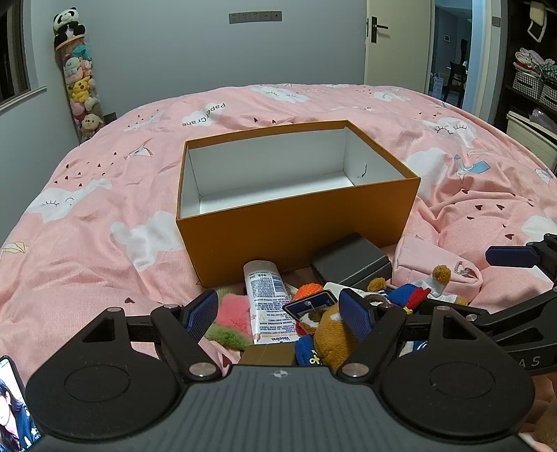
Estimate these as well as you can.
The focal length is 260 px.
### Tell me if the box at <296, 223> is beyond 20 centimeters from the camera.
yes

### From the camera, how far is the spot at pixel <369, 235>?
33.6 centimeters

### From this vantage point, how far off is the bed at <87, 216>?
34.6 centimeters

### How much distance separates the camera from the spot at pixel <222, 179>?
46.0 centimeters

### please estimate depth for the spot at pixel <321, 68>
190.3 centimeters

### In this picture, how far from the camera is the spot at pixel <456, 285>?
22.9 centimeters

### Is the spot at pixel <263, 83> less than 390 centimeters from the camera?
yes

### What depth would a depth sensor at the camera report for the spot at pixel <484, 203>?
31.8 centimeters

